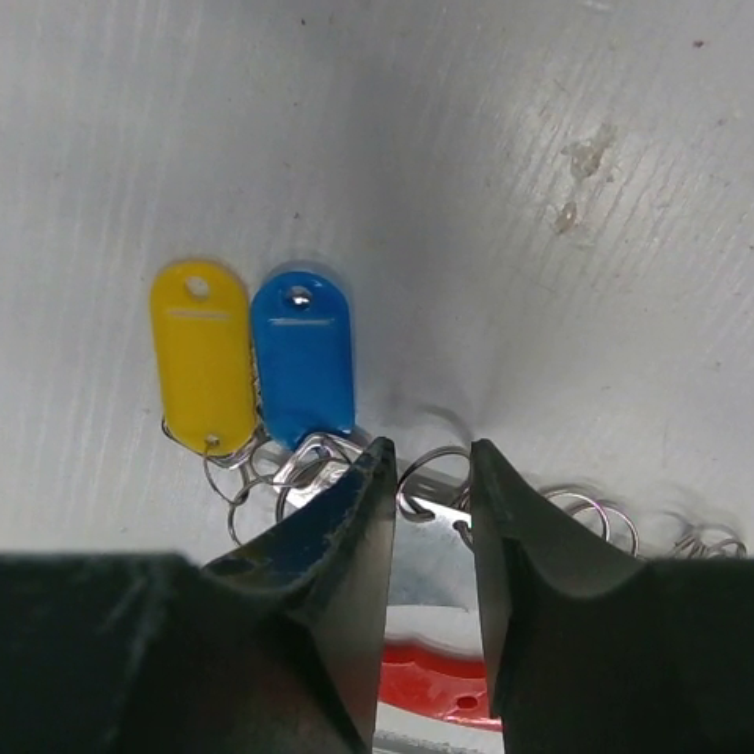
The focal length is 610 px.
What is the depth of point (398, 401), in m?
0.153
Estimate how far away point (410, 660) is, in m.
0.196
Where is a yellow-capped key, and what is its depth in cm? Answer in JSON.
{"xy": [197, 297], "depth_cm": 13.7}
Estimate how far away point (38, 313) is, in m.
0.139
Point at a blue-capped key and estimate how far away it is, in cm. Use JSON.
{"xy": [302, 333], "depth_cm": 14.0}
